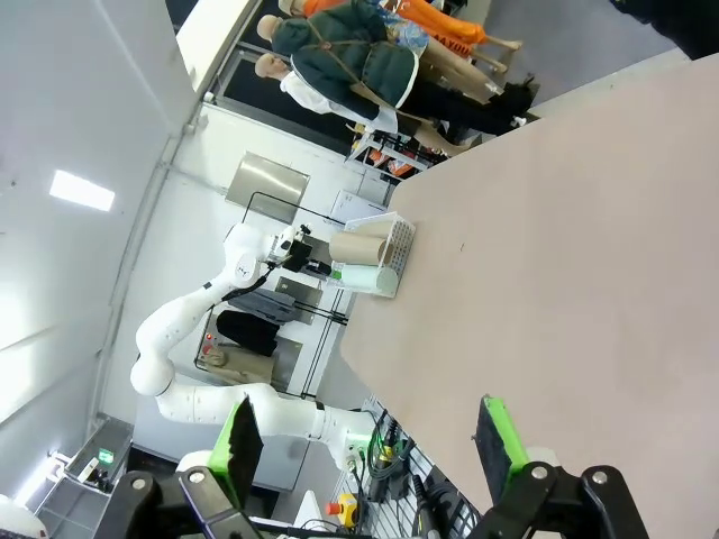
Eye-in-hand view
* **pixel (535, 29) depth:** 2.38 meters.
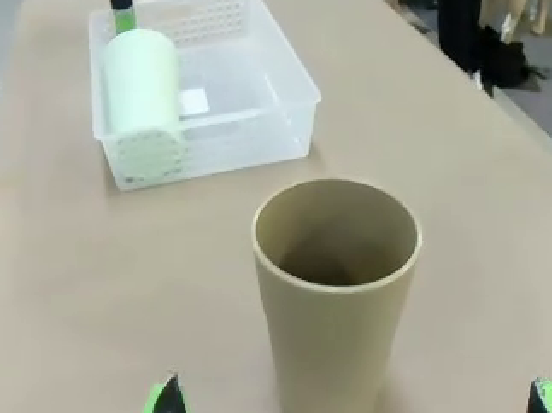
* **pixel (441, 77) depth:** 0.76 meters.
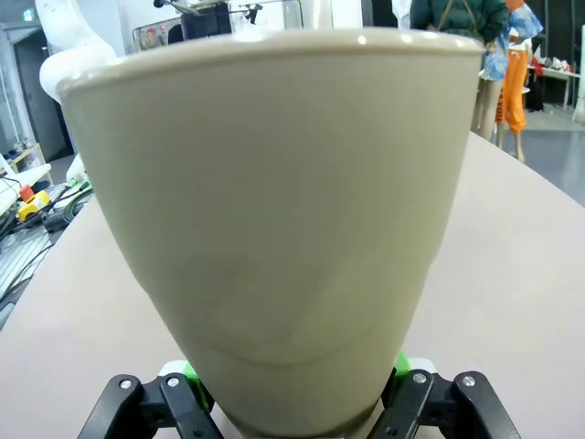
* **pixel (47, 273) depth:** 0.27 meters.
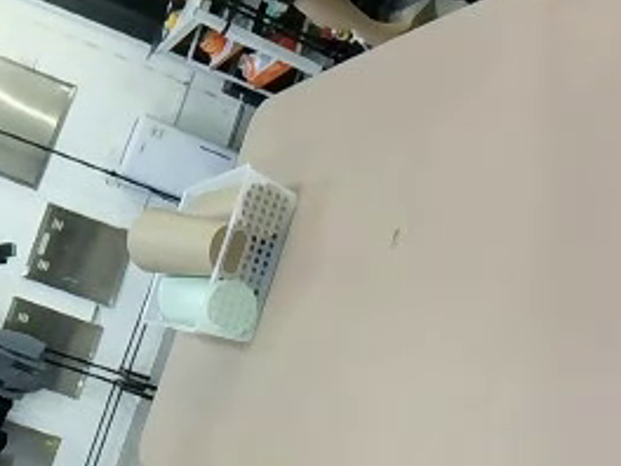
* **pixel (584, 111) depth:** 0.59 meters.
